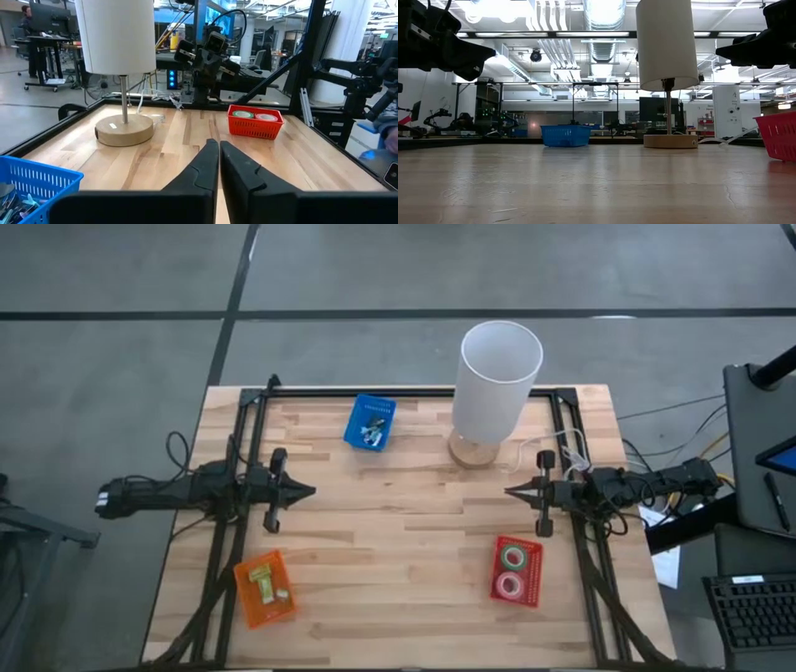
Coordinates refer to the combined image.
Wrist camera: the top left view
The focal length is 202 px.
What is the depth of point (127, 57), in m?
0.426
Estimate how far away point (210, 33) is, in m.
0.598
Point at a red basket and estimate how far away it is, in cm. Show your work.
Location: (255, 126)
Endpoints: (228, 118), (282, 125)
Span in the image = √((282 - 228)² + (125 - 118)²) = 54 px
Actual span ≈ 15.1 cm
Depth = focal length × actual span / span in the image = 202 × 15.1 / 54 = 56.5 cm
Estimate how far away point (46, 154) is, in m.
0.448
